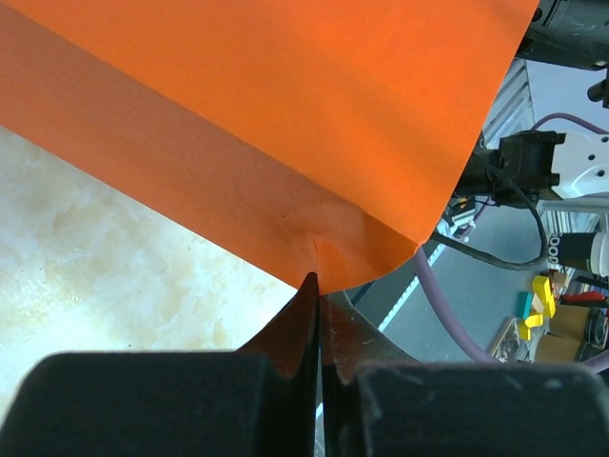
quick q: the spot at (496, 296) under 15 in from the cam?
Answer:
nope
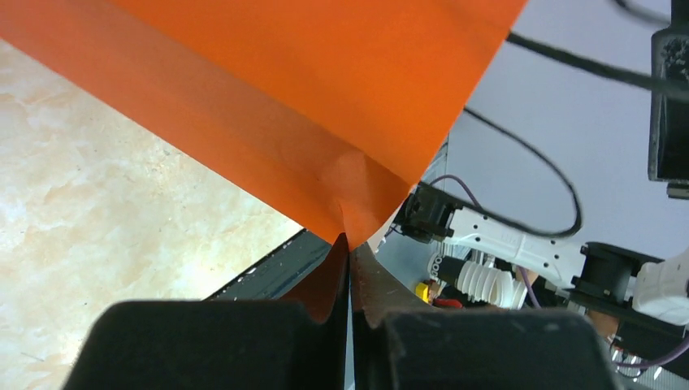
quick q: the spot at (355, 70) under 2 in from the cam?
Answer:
nope
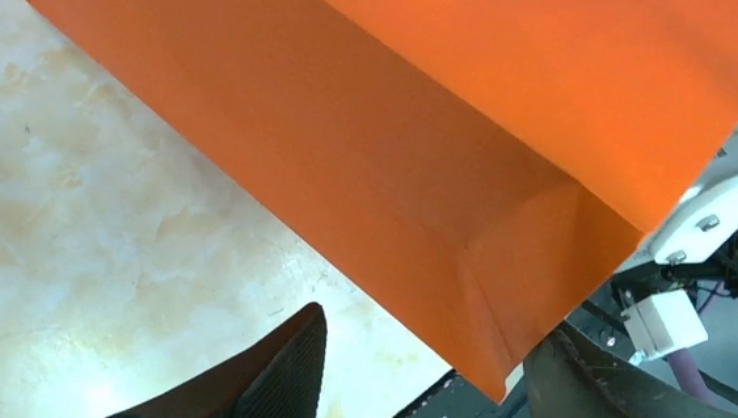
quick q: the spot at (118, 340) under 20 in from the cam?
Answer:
yep
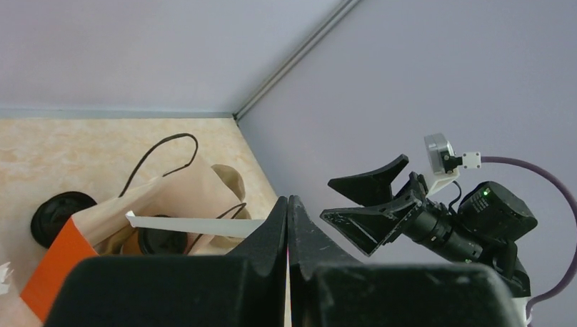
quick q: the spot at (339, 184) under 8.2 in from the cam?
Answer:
nope
